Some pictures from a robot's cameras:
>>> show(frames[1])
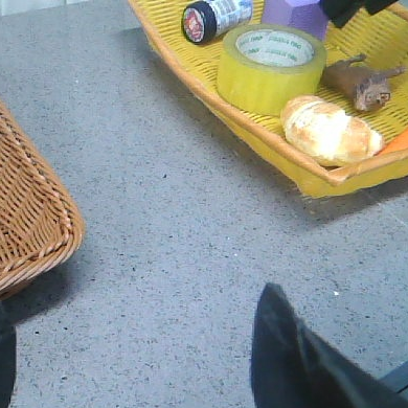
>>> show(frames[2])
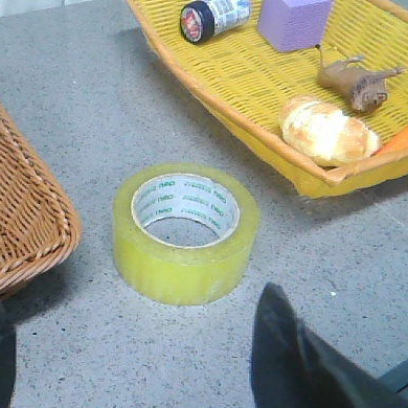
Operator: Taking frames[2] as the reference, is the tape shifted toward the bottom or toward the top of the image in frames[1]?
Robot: toward the top
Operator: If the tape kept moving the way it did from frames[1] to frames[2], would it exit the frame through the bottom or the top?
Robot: the bottom
